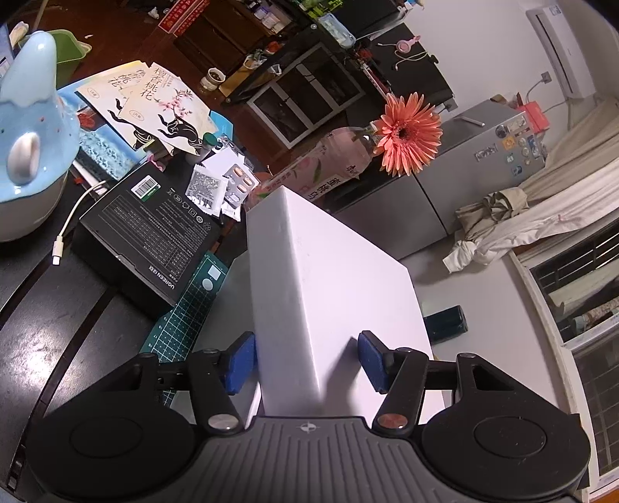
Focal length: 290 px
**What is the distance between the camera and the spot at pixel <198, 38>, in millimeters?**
1216 mm

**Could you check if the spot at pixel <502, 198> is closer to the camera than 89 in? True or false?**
True

